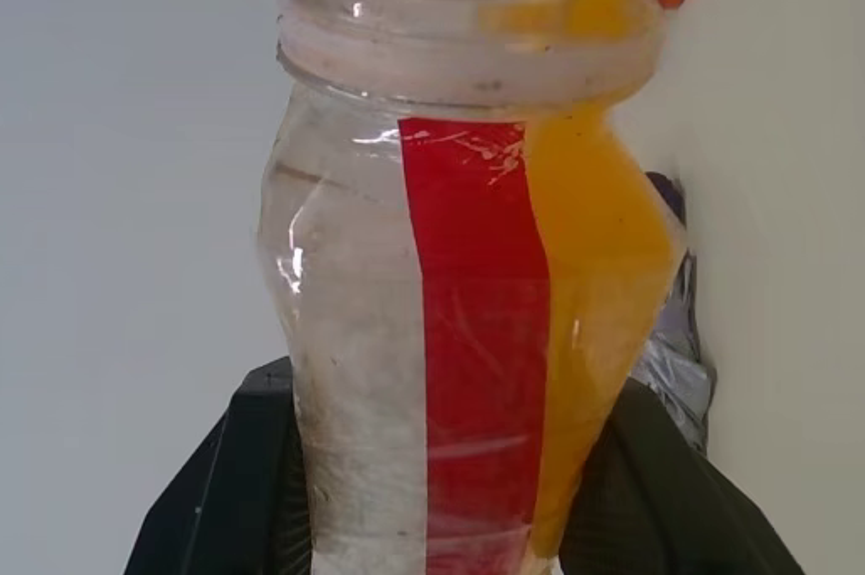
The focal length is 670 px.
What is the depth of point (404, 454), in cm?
6.8
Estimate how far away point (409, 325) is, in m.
0.06
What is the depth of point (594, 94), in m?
0.06
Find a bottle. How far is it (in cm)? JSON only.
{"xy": [468, 249], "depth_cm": 5.9}
